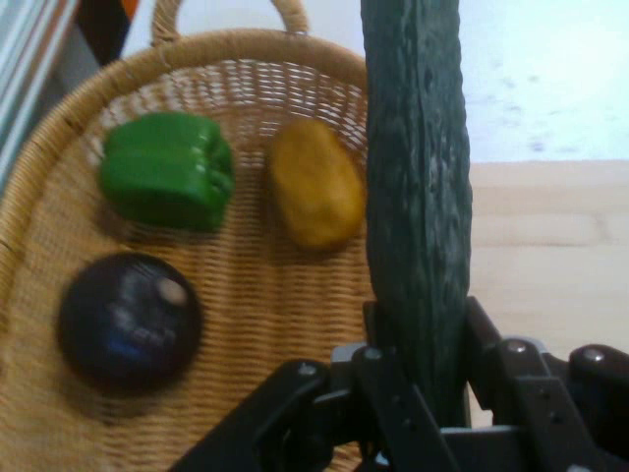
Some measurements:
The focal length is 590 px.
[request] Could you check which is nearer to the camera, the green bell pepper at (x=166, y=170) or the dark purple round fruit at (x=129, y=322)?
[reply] the dark purple round fruit
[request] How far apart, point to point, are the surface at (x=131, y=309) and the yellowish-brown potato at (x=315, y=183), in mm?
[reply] roughly 132 mm
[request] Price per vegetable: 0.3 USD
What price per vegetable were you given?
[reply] 0.3 USD
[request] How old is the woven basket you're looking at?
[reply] I can't tell from the photo.
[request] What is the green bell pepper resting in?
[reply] The green bell pepper is in a woven wicker basket.
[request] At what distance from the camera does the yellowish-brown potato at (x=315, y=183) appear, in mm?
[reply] roughly 369 mm
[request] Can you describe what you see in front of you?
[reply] A long dark green cucumber is held upright in a black gripper. Behind it is a woven wicker basket containing a green bell pepper, a yellowish-brown item that looks like a potato, and a round dark purple item that looks like an eggplant. A light wooden surface and a white area are visible to the right.
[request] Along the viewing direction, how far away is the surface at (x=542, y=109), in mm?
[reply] roughly 451 mm
